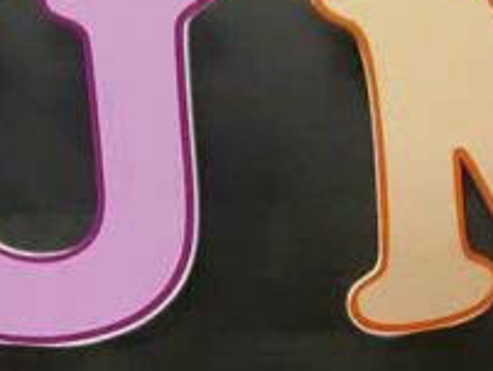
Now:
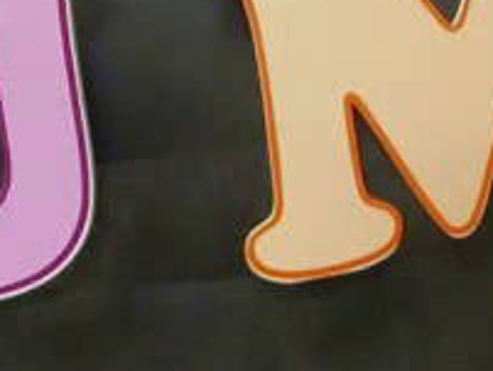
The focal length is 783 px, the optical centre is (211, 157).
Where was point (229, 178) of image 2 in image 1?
[331, 227]
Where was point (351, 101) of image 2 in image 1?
[459, 156]
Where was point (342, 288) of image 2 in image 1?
[433, 343]
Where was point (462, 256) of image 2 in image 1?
out of view
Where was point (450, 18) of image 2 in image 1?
out of view
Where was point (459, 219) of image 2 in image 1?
out of view
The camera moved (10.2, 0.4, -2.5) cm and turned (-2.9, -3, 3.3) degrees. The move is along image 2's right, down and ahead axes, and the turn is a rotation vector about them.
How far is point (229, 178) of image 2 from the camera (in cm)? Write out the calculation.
In image 1: (331, 227)
Lens distortion: too large to triangulate
Depth ≈ 57.1 cm
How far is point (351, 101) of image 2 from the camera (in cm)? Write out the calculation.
In image 1: (459, 156)
Lens distortion: too large to triangulate
Depth ≈ 55.7 cm
